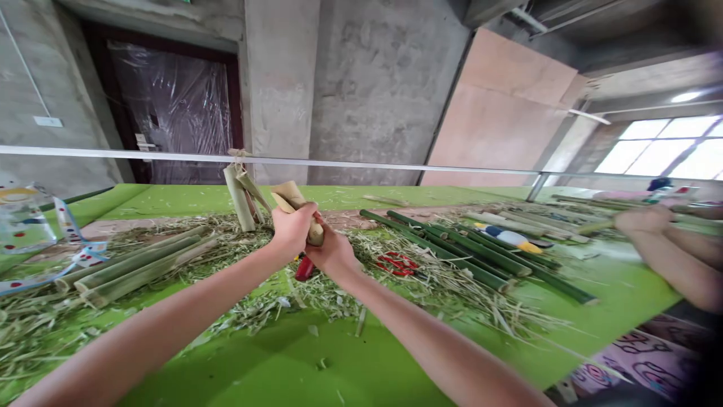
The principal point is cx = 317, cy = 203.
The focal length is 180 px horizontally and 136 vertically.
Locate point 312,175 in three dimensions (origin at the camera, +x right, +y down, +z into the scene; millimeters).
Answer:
(-71, -488, 2390)

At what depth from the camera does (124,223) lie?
0.541m

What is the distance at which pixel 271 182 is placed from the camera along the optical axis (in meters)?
1.788

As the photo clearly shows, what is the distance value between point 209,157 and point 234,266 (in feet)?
1.575

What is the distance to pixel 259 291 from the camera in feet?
1.027

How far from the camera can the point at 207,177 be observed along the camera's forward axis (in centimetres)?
190.0

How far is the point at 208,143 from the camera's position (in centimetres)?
179.1

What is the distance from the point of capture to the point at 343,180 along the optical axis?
258.1cm

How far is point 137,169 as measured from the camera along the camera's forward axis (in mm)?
1689

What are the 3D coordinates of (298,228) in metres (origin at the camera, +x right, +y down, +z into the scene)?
(-0.027, 0.046, 0.243)

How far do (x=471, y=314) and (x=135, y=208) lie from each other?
1017 millimetres

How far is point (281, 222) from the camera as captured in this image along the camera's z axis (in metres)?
0.254

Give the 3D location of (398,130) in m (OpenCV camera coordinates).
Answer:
(1.154, -1.365, 2.569)

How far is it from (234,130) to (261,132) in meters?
0.462

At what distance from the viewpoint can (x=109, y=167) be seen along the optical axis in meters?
1.484

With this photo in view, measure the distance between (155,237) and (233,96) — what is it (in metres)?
1.802

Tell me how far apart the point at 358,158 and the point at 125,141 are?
2411mm
